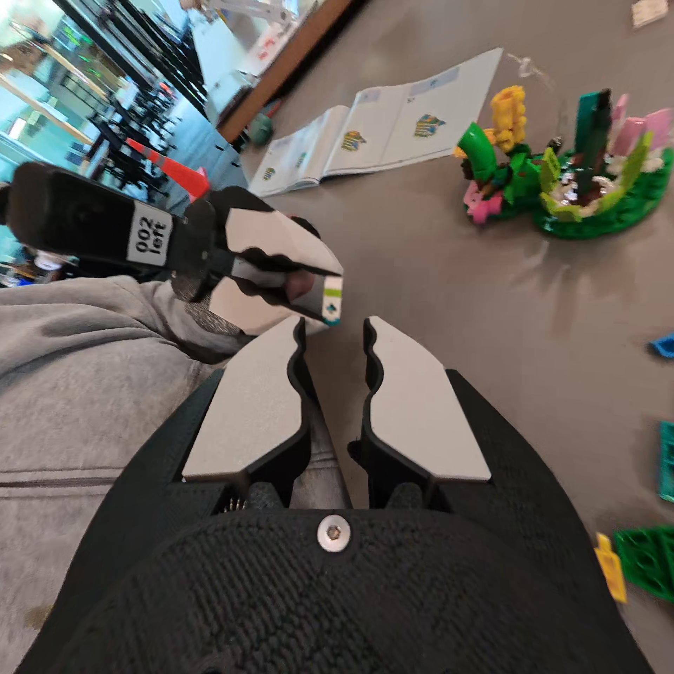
**The surface at column 35, row 454 — depth? Tell me briefly.**
Estimated at 0.176 metres.

**The surface at column 602, row 130 — depth? Tell me briefly.**
Estimated at 0.151 metres.

**The surface at column 185, row 42 — depth? Tell me briefly.**
Estimated at 3.246 metres.

**The surface at column 64, row 61 — depth? Tell me briefly.**
Estimated at 3.693 metres.

**The surface at column 548, row 521 — depth? Tell me briefly.**
Estimated at 0.055 metres.

**The surface at column 75, row 93 — depth? Tell me briefly.**
Estimated at 3.908 metres.

